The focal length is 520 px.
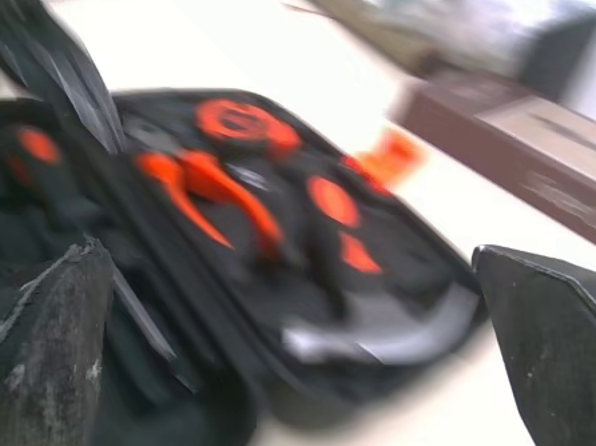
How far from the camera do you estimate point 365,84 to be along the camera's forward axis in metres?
0.59

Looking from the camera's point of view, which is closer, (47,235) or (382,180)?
(47,235)

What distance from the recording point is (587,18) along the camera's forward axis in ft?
1.74

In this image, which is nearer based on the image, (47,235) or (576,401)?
(576,401)

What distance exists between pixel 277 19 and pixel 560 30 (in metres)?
0.33

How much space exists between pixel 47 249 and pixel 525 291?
202 millimetres

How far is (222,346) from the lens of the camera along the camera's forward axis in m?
0.20

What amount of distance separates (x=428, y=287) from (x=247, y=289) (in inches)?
3.92

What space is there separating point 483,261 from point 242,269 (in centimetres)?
16.0

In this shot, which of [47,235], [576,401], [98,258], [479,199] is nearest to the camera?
[576,401]

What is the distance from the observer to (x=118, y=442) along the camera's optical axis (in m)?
0.17

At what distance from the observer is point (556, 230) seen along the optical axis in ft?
1.45

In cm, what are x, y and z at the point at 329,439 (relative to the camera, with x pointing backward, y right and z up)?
(-21.7, 1.3, -9.0)

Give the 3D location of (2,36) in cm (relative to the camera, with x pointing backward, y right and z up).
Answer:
(-20.6, -12.1, 7.6)

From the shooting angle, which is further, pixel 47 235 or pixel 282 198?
pixel 282 198

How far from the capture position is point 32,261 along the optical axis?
217 millimetres

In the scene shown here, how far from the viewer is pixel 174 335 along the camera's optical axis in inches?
8.25

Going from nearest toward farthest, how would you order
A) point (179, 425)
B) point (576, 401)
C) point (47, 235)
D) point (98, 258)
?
point (576, 401) → point (98, 258) → point (179, 425) → point (47, 235)

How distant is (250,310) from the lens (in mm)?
219

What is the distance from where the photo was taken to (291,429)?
0.21m

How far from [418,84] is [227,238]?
0.33 metres

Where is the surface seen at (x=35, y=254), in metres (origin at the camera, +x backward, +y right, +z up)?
(-0.221, -0.115, -0.014)

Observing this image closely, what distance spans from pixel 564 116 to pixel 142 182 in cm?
46.0
